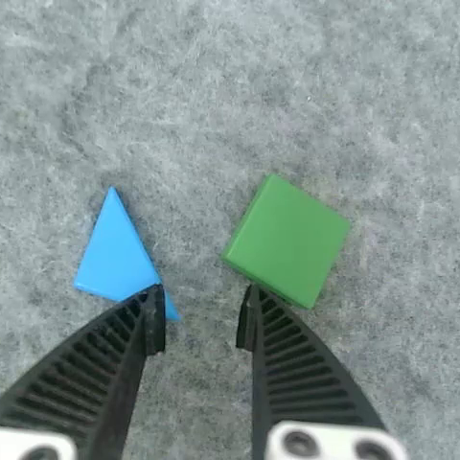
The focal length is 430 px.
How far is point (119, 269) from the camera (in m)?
0.14
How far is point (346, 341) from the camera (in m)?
0.16
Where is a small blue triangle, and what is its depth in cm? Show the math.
Position in the image: (115, 268)
Edges: (81, 262), (137, 234)
Span in pixels = sqrt((137 - 81)^2 + (262 - 234)^2) = 63 px
True span: about 2.0 cm
Distance = focal length * true span / span in pixels = 430 * 2.0 / 63 = 13.7 cm
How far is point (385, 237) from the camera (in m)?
0.17
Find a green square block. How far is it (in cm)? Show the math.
Position in the image: (287, 240)
Edges: (244, 216), (330, 265)
Span in pixels = sqrt((330 - 244)^2 + (265 - 216)^2) = 99 px
True span: about 3.5 cm
Distance = focal length * true span / span in pixels = 430 * 3.5 / 99 = 15.2 cm
